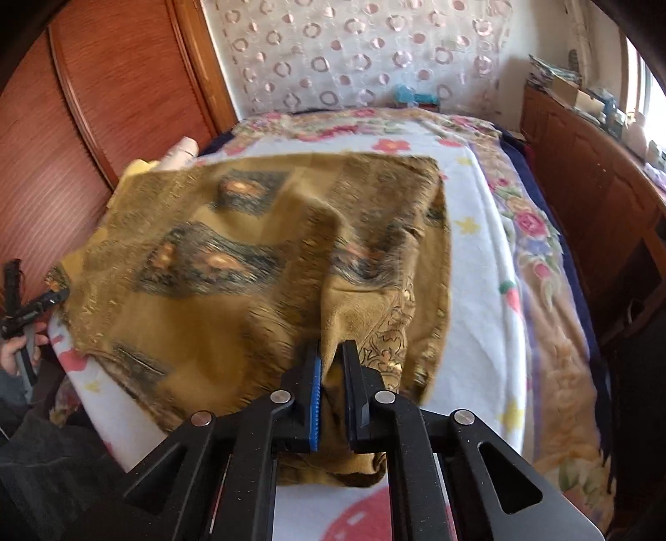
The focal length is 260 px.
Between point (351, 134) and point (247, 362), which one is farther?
point (351, 134)

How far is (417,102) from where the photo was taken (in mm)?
1344

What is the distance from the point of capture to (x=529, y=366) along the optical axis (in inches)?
14.30

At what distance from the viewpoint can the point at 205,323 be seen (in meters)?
0.147

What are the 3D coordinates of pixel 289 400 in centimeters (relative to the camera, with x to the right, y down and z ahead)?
(-1.3, 3.6, 7.2)

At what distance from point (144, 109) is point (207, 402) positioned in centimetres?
125.9

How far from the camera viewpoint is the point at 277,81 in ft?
5.105

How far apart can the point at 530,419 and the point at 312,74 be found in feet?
7.265

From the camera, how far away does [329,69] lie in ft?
4.628

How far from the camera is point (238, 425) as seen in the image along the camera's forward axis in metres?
0.063

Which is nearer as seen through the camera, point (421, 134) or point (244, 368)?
point (244, 368)

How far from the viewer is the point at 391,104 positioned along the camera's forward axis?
5.080 feet

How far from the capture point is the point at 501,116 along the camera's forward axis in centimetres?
126.7

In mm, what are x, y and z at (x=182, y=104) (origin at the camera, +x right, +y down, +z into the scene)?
(-749, -897, 889)

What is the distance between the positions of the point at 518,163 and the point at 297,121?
110.6cm

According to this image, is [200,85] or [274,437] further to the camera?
[200,85]

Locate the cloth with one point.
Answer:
[233,266]
